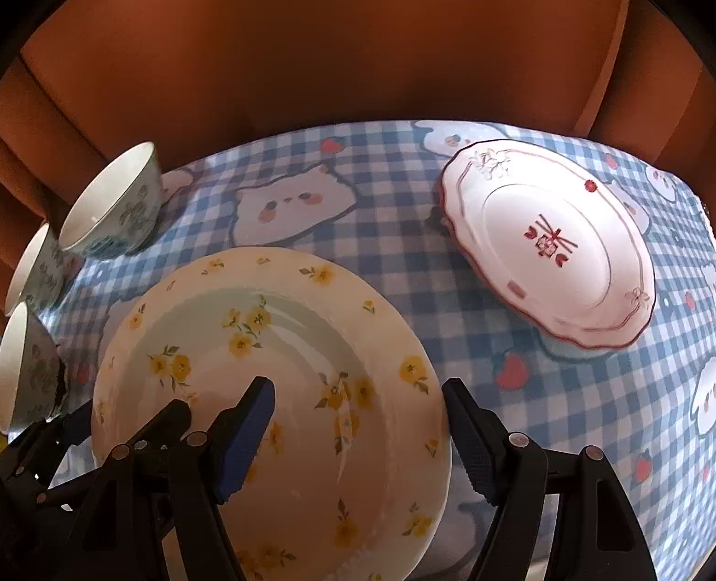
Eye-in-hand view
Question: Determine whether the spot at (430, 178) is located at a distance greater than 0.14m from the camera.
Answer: yes

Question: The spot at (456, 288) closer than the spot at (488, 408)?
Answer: no

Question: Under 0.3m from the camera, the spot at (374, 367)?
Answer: yes

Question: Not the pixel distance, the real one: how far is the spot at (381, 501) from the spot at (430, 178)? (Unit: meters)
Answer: roughly 0.219m

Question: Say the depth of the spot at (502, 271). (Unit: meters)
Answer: roughly 0.134m

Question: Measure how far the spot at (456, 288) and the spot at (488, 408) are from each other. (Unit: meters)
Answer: roughly 0.073m

